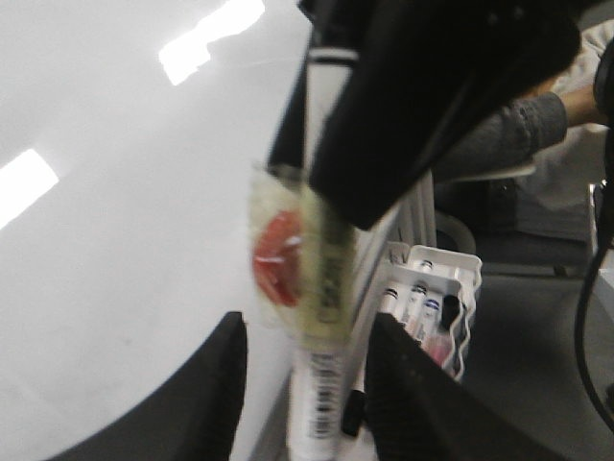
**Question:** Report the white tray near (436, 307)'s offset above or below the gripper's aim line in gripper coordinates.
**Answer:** It's 169 mm down in the gripper's frame.

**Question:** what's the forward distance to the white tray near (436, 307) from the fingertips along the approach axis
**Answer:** Around 287 mm forward.

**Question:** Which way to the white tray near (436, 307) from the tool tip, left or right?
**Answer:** I'm going with right.

